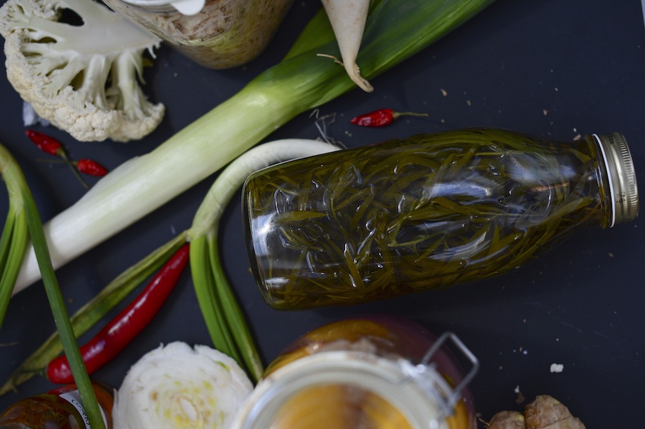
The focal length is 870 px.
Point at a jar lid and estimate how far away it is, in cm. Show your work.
Location: (620, 176)
Edge pixels: (611, 133), (628, 221)
Apparent size = √((628 - 611)² + (221 - 133)²) = 90 px
Real size ≈ 4.4 cm
Distance from the camera = focal length × real size / apparent size = 870 × 4.4 / 90 = 42.5 cm
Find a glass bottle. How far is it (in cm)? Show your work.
Location: (426, 212)
Edge pixels: (249, 245), (633, 174)
Apparent size = √((633 - 249)² + (245 - 174)²) = 391 px
Real size ≈ 19.5 cm
Distance from the camera = focal length × real size / apparent size = 870 × 19.5 / 391 = 43.4 cm
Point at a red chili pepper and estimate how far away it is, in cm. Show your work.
Location: (125, 321)
Edge pixels: (59, 383), (188, 258)
Apparent size = √((188 - 59)² + (383 - 258)²) = 180 px
Real size ≈ 10.5 cm
Distance from the camera = focal length × real size / apparent size = 870 × 10.5 / 180 = 50.8 cm
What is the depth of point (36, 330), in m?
0.52
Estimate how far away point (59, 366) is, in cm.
50.5
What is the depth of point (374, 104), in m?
0.51
